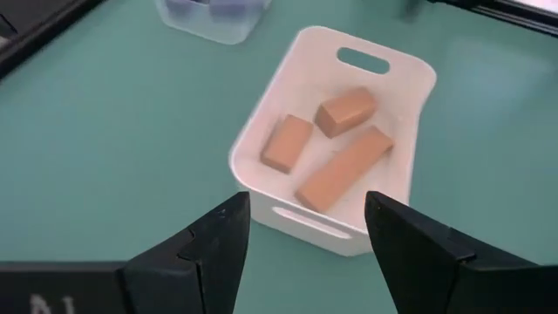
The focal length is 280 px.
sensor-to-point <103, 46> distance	34.8 centimeters.
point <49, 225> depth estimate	23.9 centimeters.
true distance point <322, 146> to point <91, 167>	23.0 centimeters.
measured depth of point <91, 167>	26.9 centimeters.
